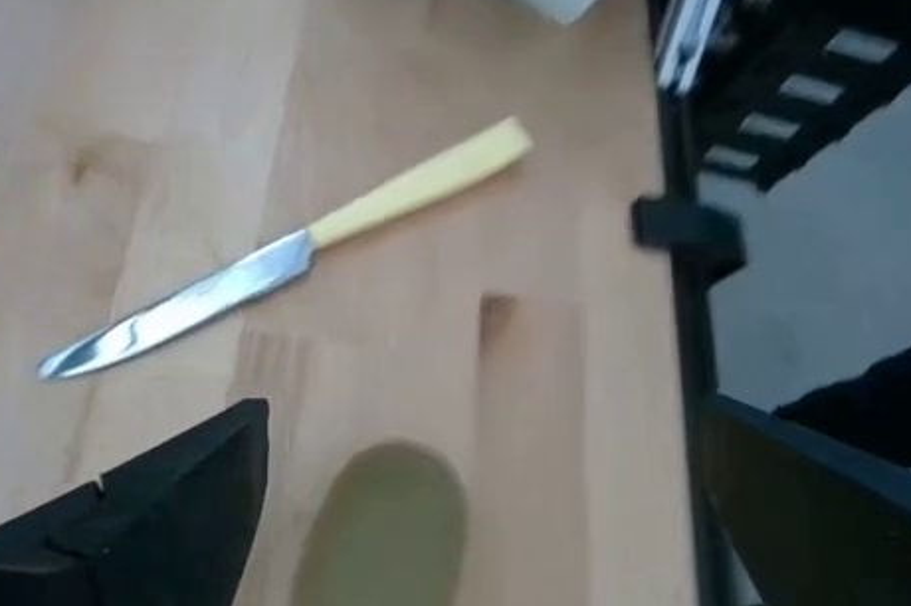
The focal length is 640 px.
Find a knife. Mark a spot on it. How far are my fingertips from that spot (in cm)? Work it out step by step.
Where the fingertips would meet: pixel (480, 419), depth ≈ 11.0 cm
Knife: pixel (466, 163), depth ≈ 28.2 cm
Forward = object depth - fingertip depth = 28.2 - 11.0 = 17.2 cm
Right of the fingertips ≈ 1.0 cm
Down from the fingertips ≈ -8.2 cm
Distance = √(forward² + right² + down²) = √(17.2² + 1.0² + (-8.2)²) = 19.1 cm
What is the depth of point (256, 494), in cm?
9.8
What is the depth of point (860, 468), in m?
0.08
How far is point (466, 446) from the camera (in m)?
0.24
